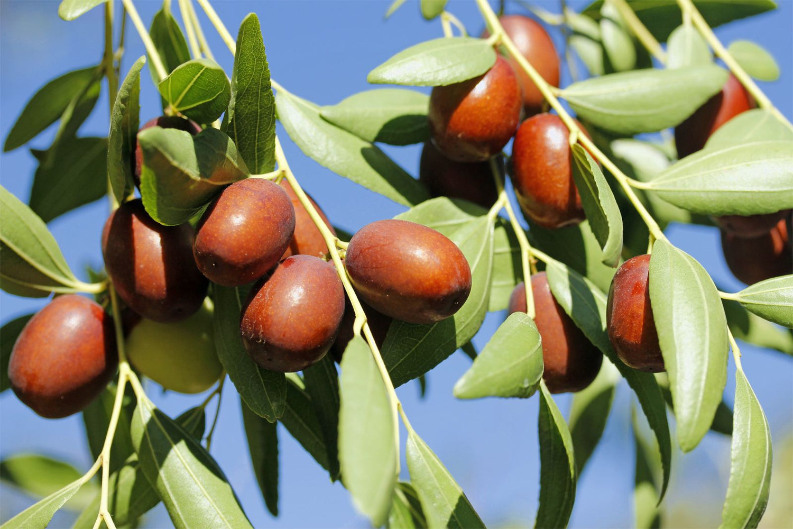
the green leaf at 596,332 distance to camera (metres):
0.257
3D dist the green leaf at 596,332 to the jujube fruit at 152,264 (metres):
0.094
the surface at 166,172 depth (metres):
0.223
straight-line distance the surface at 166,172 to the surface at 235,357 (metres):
0.046
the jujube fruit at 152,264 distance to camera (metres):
0.251
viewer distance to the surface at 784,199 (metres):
0.254
